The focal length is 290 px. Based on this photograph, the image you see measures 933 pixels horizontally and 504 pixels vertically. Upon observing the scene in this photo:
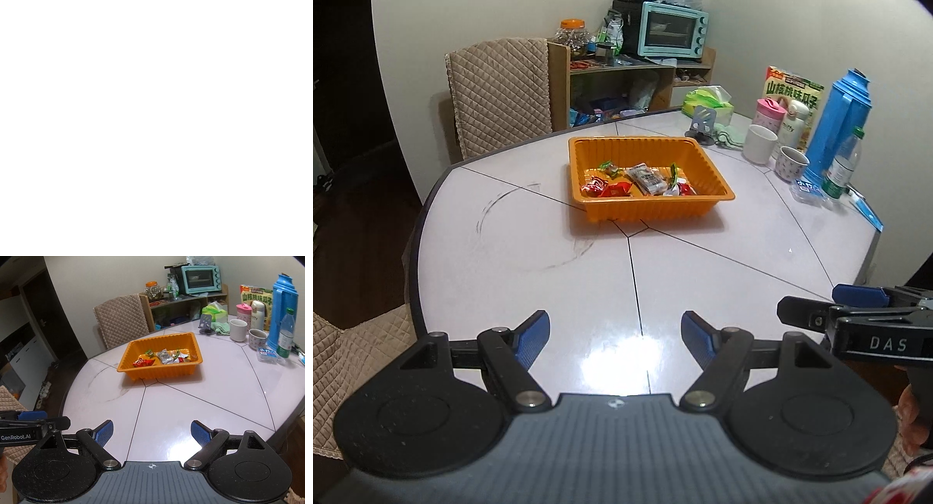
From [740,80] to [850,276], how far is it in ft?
4.215

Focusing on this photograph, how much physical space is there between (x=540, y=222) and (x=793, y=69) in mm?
1372

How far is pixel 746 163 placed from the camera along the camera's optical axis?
68.9 cm

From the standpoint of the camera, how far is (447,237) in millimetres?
446

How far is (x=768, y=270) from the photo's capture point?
17.79 inches

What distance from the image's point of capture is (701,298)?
1.338ft

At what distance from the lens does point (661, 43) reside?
1.206 meters

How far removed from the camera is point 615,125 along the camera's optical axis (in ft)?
2.511

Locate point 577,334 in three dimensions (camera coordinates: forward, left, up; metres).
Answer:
(0.358, 0.050, -0.115)

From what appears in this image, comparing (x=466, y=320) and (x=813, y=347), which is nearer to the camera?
(x=813, y=347)

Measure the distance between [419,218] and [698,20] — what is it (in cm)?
158.0

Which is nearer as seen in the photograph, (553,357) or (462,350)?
(462,350)

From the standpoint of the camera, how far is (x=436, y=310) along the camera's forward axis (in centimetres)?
35.3

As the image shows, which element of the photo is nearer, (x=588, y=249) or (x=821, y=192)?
(x=588, y=249)

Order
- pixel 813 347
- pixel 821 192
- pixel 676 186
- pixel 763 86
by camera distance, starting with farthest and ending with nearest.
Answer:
pixel 763 86 > pixel 821 192 > pixel 676 186 > pixel 813 347

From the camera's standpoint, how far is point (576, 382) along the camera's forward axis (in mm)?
315

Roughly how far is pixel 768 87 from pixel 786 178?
32.8 centimetres

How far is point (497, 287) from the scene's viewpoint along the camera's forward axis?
1.285 ft

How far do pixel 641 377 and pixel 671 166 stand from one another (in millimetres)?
416

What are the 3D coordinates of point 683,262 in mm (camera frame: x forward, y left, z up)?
(452, -107, -29)

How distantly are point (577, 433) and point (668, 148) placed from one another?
2.022 ft

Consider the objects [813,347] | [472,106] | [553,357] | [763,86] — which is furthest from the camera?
[763,86]

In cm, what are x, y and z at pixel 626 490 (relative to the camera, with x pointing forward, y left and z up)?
(3.5, -0.2, -4.0)
